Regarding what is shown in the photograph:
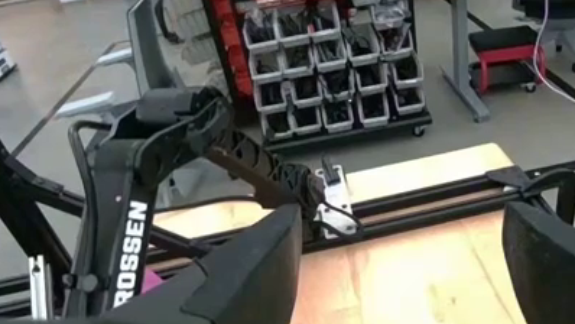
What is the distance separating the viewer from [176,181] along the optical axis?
8.170ft

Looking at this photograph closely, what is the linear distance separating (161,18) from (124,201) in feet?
8.24

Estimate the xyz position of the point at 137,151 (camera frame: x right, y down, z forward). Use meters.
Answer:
(-0.116, -0.009, 0.390)

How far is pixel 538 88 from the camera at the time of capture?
266.2cm

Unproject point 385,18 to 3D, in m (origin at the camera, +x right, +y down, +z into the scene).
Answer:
(0.472, -0.695, 2.192)

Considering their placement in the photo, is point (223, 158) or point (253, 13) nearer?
point (223, 158)

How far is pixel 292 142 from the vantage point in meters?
2.56

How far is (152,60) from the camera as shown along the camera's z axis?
2151mm

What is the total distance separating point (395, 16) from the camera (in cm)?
218.2

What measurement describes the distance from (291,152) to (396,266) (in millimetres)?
1940

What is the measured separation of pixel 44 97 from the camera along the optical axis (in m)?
4.20

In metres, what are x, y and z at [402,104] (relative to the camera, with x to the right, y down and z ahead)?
(0.625, -0.309, 2.468)

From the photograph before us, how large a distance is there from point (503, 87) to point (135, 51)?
6.936 feet

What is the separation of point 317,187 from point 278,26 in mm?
1686

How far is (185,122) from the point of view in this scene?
0.42 m

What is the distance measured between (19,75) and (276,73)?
3.57 metres

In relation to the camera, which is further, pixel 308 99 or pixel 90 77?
pixel 90 77

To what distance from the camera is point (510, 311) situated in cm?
56.7

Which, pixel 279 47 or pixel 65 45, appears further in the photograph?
pixel 65 45

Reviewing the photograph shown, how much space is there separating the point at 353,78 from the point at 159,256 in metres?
1.76

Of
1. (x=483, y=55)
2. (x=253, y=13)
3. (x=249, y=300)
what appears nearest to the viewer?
(x=249, y=300)

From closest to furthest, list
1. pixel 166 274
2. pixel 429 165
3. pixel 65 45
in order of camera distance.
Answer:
pixel 166 274
pixel 429 165
pixel 65 45

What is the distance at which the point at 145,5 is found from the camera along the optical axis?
2.10 metres
